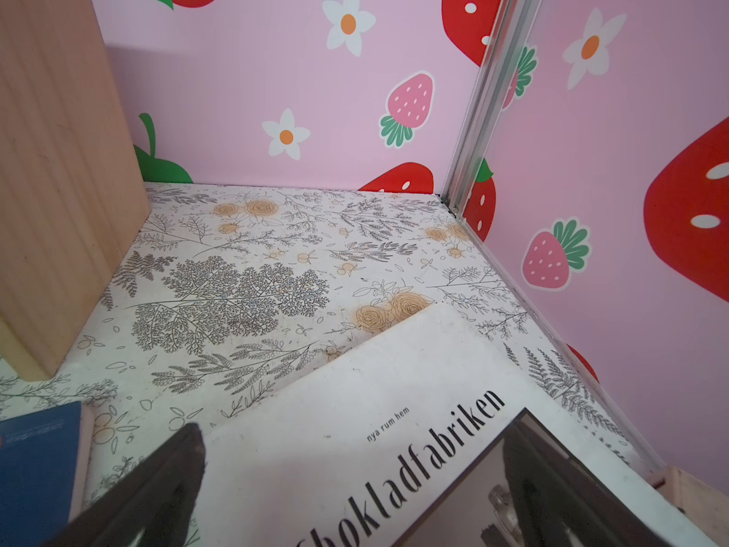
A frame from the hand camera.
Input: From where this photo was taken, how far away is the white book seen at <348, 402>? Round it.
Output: Somewhere near 7 inches.
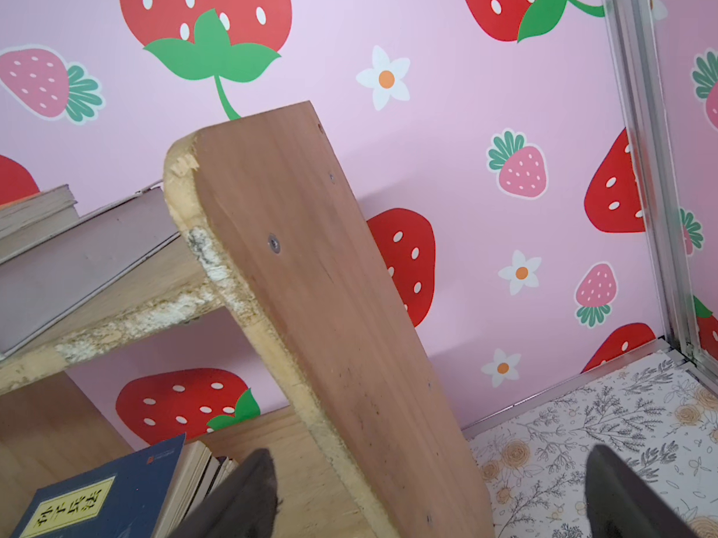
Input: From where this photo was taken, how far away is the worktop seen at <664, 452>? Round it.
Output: Somewhere near 16 inches.
